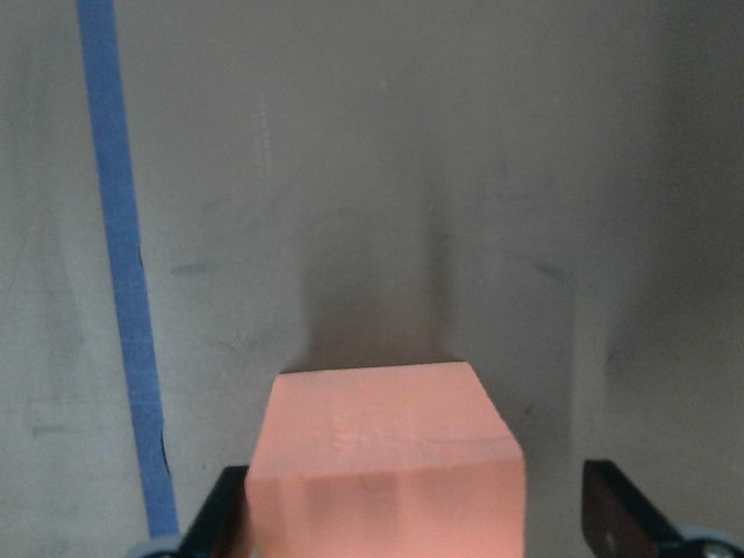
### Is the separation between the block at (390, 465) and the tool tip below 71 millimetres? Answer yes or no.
yes

